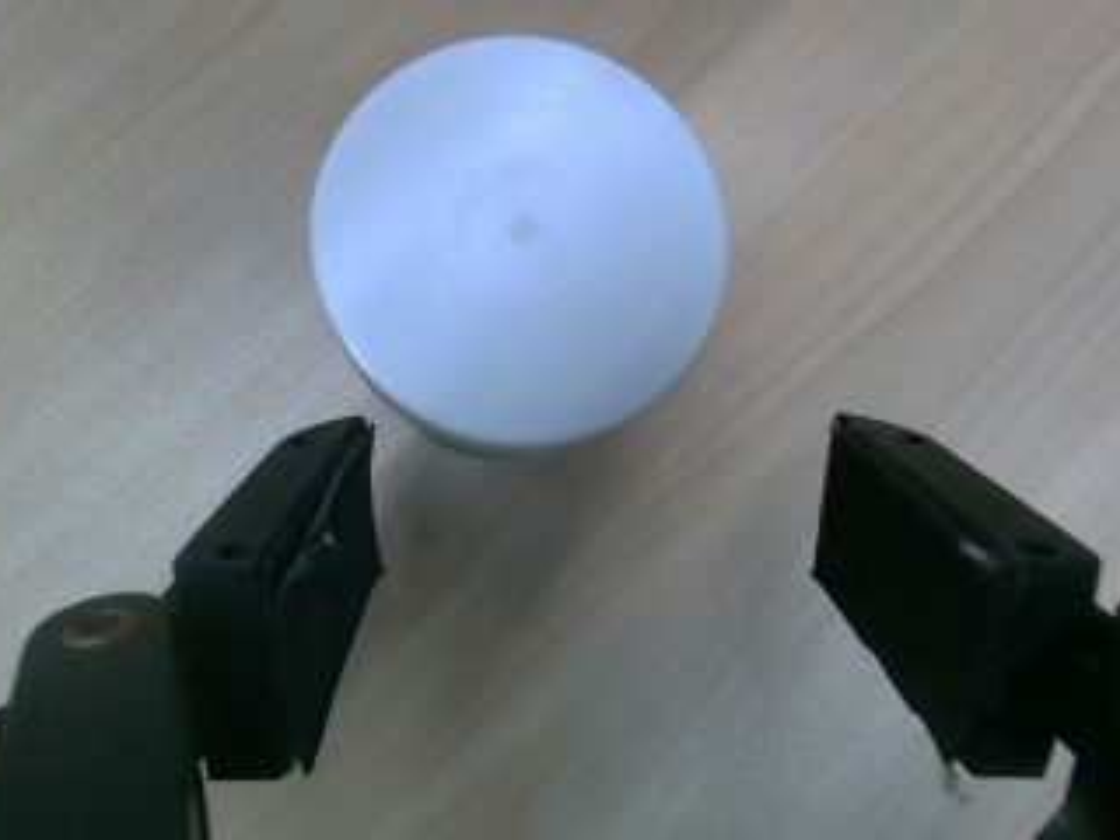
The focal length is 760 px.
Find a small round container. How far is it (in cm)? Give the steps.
Pixel: (523, 218)
Endpoints: (371, 94), (663, 386)
Apparent size = √((663 - 371)² + (386 - 94)²) = 413 px
True size ≈ 4.0 cm
Depth = focal length × true size / apparent size = 760 × 4.0 / 413 = 7.4 cm
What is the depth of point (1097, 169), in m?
0.141
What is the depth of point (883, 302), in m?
0.135
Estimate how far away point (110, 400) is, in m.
0.120
